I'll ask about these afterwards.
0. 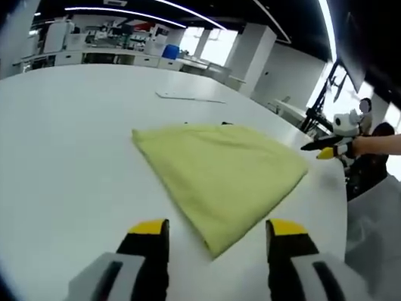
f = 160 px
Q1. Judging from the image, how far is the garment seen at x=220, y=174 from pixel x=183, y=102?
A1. 0.314 meters

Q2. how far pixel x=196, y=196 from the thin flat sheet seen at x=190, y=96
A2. 0.443 meters

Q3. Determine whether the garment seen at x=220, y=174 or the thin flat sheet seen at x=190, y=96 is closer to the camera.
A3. the garment

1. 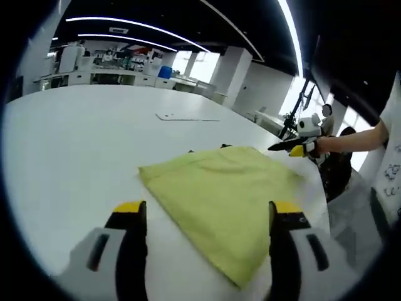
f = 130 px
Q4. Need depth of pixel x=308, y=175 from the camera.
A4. 0.420 meters

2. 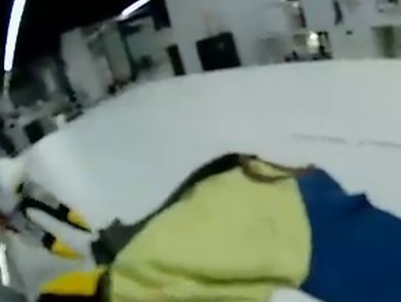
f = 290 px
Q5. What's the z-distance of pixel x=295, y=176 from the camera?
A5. 0.418 meters

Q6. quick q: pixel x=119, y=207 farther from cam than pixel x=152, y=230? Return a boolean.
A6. true

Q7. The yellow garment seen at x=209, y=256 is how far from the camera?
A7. 0.305 meters

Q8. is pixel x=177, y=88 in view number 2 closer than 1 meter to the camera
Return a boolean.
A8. false

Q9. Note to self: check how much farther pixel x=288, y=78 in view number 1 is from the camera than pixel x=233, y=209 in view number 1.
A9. 3.486 meters

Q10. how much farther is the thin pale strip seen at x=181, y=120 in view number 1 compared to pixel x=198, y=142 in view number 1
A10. 0.100 meters

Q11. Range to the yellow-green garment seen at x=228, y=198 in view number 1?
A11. 0.192 meters

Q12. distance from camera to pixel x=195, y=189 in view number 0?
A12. 0.187 meters

